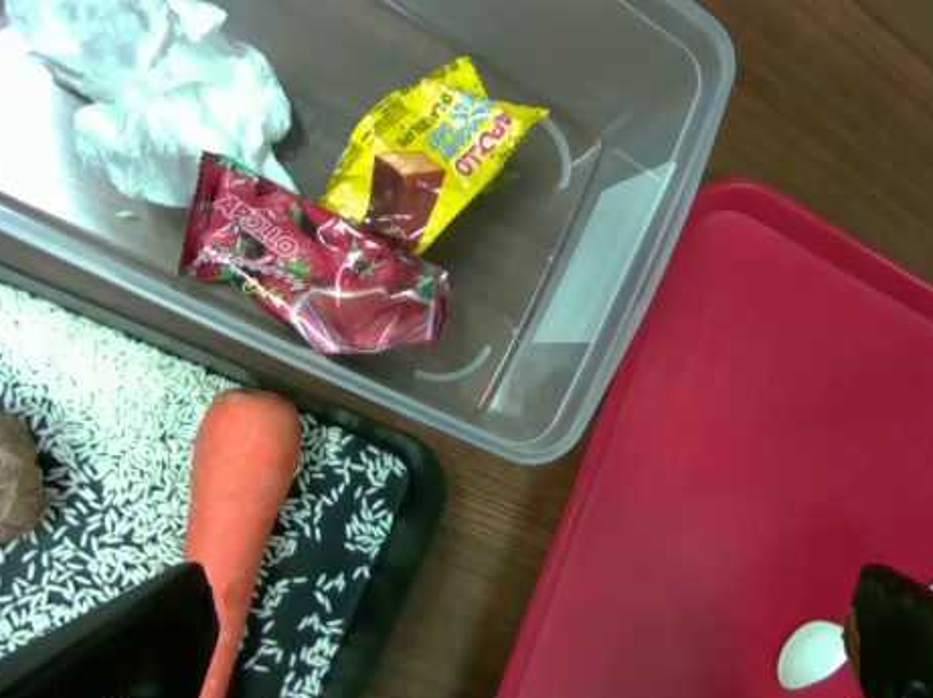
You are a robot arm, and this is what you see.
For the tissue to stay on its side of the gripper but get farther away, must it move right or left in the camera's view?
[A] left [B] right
A
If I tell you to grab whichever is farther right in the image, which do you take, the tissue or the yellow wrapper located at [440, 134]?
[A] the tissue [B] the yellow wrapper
B
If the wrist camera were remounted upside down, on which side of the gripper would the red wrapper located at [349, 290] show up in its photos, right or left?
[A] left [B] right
B
